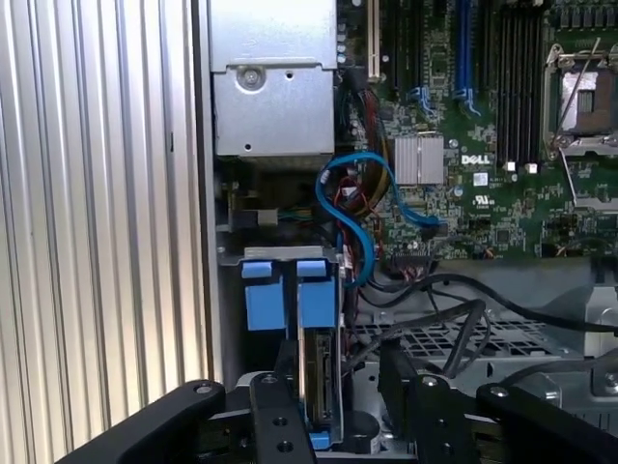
Prompt: What's the distance to the spot at (331, 330) from the camera position? Report lengths in centimeters.
Response: 22.6 cm

Prompt: What's the z-distance of the spot at (181, 132) from the camera? Report lengths in centimeters.
Response: 35.3 cm

Prompt: How far away does the spot at (441, 75) sit from the point where this was shot? Report lengths in centimeters.
Response: 33.9 cm

